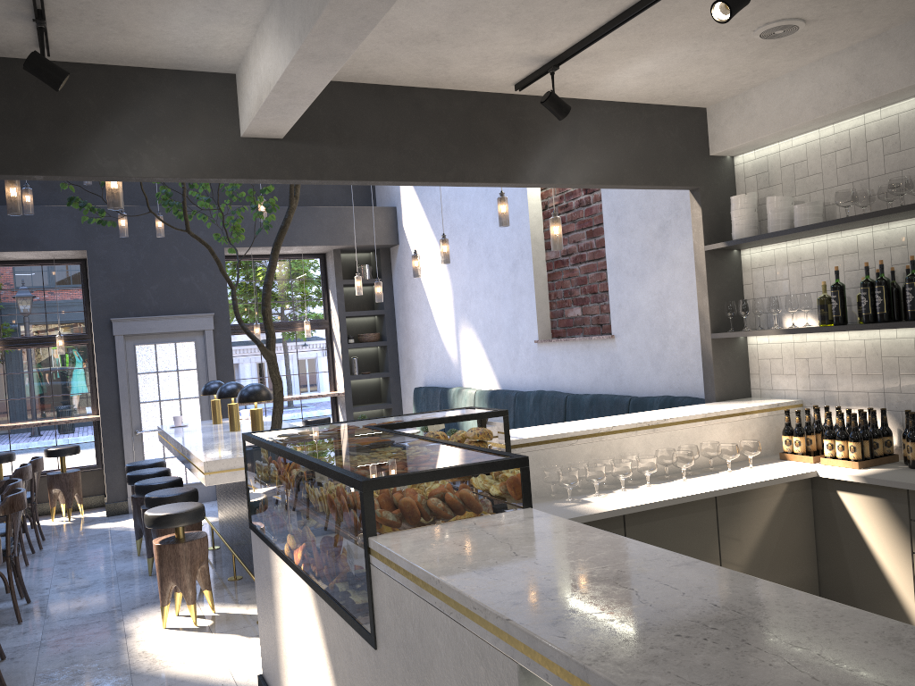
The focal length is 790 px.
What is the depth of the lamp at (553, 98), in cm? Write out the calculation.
Endpoints: (549, 73), (568, 114)
Physical span ~ 22.6 cm
Apparent span = sqrt((568 - 549)**2 + (114 - 73)**2) = 45 px
Depth = focal length * physical span / apparent span = 790 * 22.6 / 45 = 396.8 cm
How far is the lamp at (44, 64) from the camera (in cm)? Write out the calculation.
Endpoints: (37, 26), (58, 91)
Physical span ~ 25.5 cm
Apparent span = sqrt((58 - 37)**2 + (91 - 26)**2) = 68 px
Depth = focal length * physical span / apparent span = 790 * 25.5 / 68 = 296.2 cm
